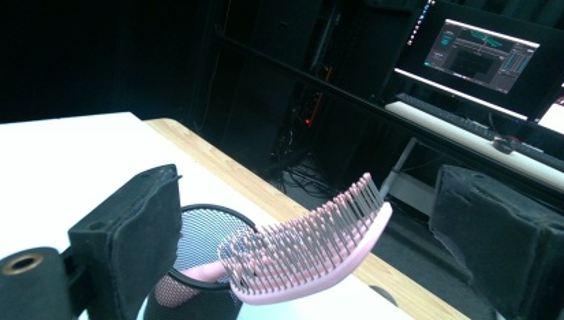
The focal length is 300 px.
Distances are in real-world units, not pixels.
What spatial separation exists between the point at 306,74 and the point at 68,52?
861 mm

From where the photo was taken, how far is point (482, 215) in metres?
0.074

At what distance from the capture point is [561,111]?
3.939 feet

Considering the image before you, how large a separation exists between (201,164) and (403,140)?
1.483 m

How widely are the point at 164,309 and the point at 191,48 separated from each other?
1345 millimetres

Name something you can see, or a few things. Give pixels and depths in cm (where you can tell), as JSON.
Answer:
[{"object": "cup", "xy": [195, 267]}, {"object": "lit monitor", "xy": [480, 56], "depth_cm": 127.7}, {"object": "brush", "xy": [312, 252], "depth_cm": 16.1}]

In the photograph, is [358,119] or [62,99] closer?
[62,99]

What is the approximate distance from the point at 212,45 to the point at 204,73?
0.426ft

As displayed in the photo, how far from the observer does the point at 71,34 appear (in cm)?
102.3

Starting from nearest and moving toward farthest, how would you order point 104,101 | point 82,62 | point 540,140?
point 82,62, point 104,101, point 540,140

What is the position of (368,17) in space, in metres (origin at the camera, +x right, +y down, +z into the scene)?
(0.499, -0.828, 1.714)

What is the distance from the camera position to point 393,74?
146.7 cm

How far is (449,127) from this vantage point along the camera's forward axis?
117.2 centimetres

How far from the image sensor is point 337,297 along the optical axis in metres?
0.351

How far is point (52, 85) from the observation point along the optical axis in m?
1.057

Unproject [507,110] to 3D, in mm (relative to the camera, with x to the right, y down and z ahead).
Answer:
(973, -215, 1280)

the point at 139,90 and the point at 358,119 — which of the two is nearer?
the point at 139,90

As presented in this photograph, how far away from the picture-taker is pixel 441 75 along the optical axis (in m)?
1.363
